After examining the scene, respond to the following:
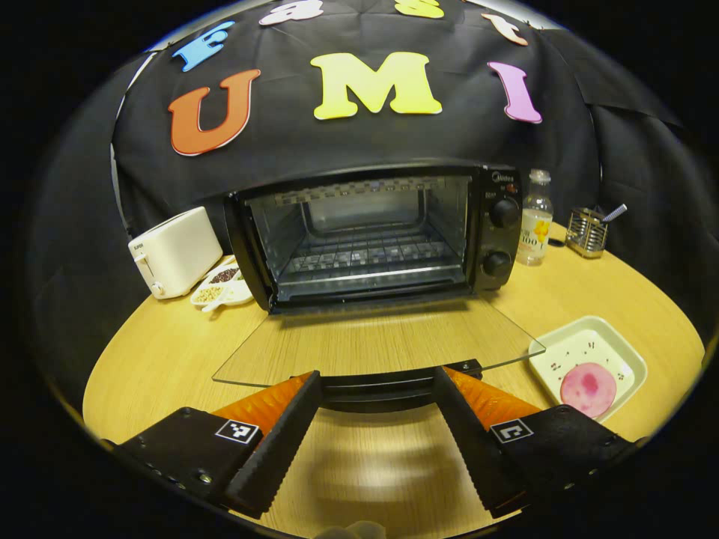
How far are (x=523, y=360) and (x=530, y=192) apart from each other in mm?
286

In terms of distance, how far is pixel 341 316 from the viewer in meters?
0.30

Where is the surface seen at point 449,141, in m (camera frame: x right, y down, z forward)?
(0.216, -0.365, 0.487)

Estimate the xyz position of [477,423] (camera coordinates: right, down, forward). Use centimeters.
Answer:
(4.8, 7.4, 7.1)

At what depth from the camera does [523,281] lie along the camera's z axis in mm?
297

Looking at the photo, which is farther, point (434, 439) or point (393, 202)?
point (393, 202)

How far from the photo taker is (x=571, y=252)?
0.34 metres

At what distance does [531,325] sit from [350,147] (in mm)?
531

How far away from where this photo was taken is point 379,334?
0.26m

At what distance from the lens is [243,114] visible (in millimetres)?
422

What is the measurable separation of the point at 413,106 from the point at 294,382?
2.107ft

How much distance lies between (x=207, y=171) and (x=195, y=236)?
0.22m

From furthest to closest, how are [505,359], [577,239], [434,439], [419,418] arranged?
[577,239] → [505,359] → [419,418] → [434,439]

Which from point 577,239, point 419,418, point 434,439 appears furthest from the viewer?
point 577,239

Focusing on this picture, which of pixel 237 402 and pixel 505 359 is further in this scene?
pixel 505 359

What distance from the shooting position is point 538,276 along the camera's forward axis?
0.988 ft

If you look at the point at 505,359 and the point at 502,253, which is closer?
the point at 505,359

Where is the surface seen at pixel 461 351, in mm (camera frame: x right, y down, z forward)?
(103, 96, 215)

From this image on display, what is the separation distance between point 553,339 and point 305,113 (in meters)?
0.67

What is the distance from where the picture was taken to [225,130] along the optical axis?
43.4 cm

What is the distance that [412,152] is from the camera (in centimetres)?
49.9

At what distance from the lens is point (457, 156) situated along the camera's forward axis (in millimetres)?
502

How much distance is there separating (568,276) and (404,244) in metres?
0.29
